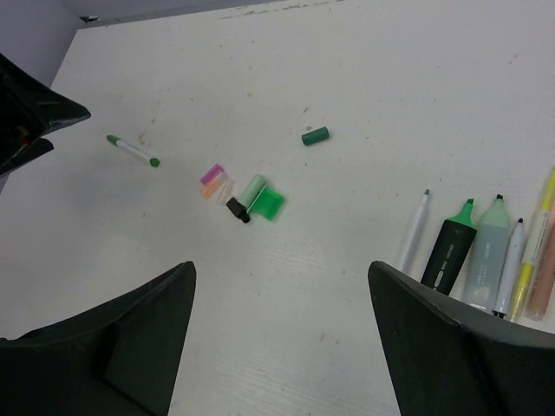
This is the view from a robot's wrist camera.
Operator: Still short of the white pen at (405, 255) after the jaws advance 7 inches straight ahead? Reply YES or NO.
Robot: NO
Operator: Still short of the yellow pen at (536, 242) after the jaws advance 2 inches straight ahead? Reply YES or NO.
Robot: YES
Operator: How far do the fingertips need to slide left or right to match up with the yellow pen at (536, 242)?
Robot: 8.2 inches right
Operator: Gripper needs to go left or right to reach the white pen at (405, 255)?
Robot: right
